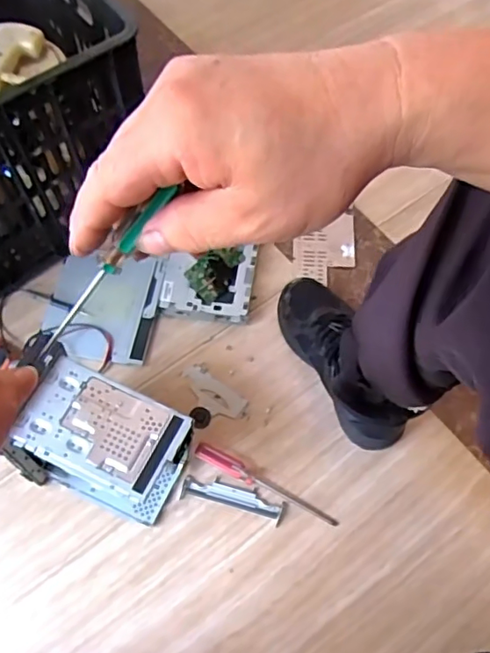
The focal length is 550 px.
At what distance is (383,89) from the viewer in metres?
0.208

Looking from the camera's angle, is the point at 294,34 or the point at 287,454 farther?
the point at 294,34

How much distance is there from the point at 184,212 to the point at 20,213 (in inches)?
23.66

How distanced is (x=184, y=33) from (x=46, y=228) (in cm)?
53.4

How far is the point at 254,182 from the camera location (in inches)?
8.22

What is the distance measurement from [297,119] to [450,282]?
227mm

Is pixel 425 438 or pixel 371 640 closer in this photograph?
pixel 371 640

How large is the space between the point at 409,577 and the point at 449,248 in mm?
445

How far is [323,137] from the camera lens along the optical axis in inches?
8.02

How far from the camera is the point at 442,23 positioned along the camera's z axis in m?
1.211

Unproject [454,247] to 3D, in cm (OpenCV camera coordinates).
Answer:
(14.1, -5.2, 37.7)

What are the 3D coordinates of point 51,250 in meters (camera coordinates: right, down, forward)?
(-0.290, -0.111, 0.846)

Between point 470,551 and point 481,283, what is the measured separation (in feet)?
1.601

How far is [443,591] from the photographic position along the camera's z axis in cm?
64.4

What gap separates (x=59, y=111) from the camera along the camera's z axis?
69.0cm

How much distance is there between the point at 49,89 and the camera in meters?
0.654

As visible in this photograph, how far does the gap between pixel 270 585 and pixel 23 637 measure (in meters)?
0.298

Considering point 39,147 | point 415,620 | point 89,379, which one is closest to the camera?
point 89,379

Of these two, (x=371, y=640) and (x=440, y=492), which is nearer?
(x=371, y=640)

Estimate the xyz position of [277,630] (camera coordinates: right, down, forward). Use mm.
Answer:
(38, 363, 626)

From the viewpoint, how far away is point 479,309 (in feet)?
1.092

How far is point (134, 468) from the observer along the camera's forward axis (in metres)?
0.533

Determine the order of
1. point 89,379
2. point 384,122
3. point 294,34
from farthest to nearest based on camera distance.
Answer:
point 294,34
point 89,379
point 384,122
